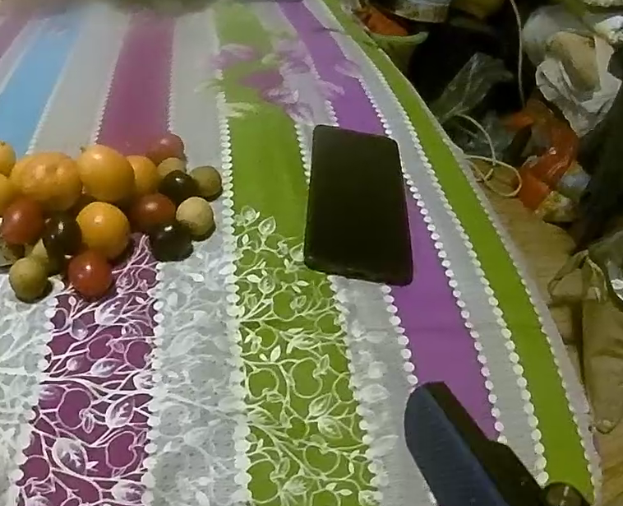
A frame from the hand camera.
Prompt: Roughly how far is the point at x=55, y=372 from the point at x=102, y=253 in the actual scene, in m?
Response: ~0.083m

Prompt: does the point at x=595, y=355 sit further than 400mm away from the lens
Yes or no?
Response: Yes

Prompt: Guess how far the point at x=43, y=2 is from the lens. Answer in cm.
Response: ~56.1cm

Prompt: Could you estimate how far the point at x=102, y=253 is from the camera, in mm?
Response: ~292mm

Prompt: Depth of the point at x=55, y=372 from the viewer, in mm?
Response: ~241mm

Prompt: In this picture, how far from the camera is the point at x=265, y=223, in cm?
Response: ~35.0cm

